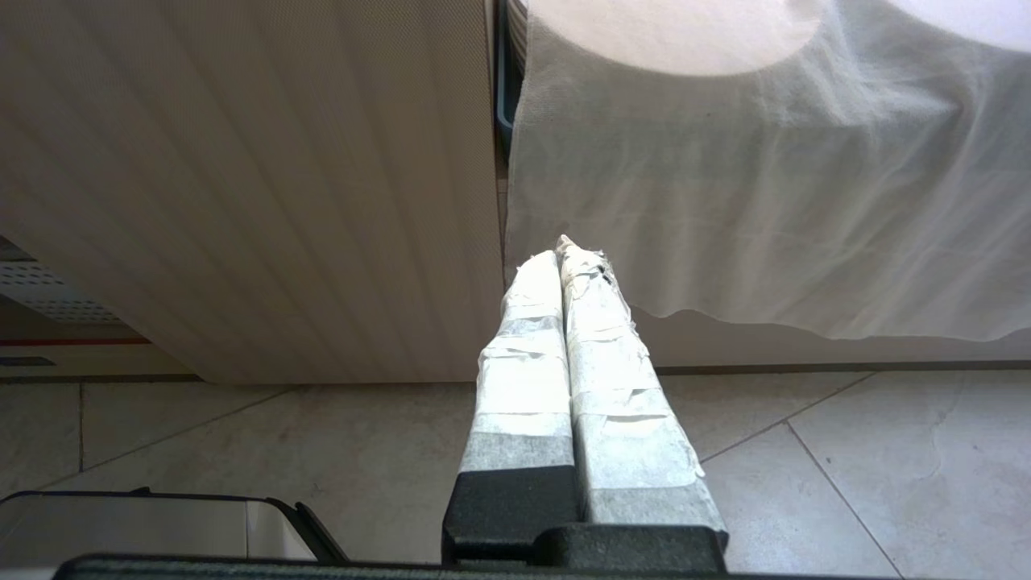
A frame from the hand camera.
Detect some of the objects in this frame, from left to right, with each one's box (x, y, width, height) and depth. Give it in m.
beige ribbed cabinet: [0, 0, 502, 383]; 0.370 m
white perforated basket: [0, 261, 120, 63]; 0.610 m
white sheer cloth: [506, 0, 525, 340]; 0.372 m

